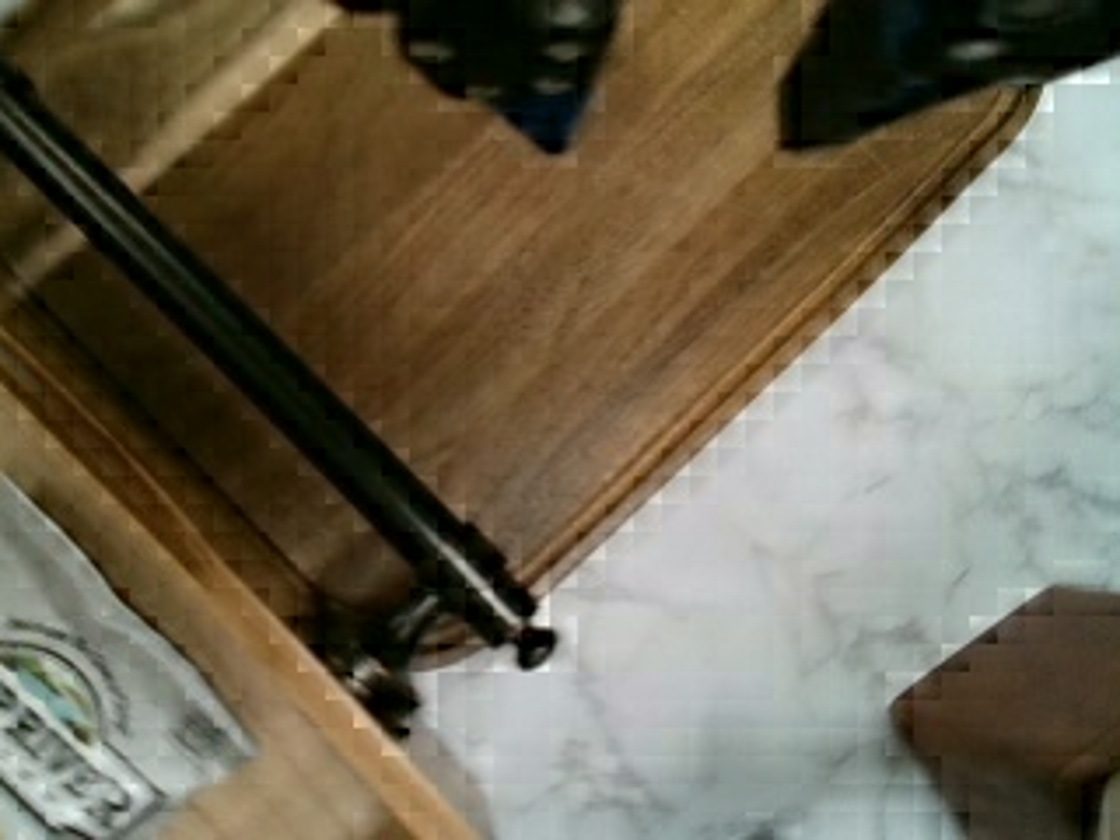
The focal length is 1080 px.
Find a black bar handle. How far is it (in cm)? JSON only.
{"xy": [460, 565], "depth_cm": 33.8}
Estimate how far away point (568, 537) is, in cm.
41.3
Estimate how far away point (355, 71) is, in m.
0.430
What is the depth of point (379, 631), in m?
0.323
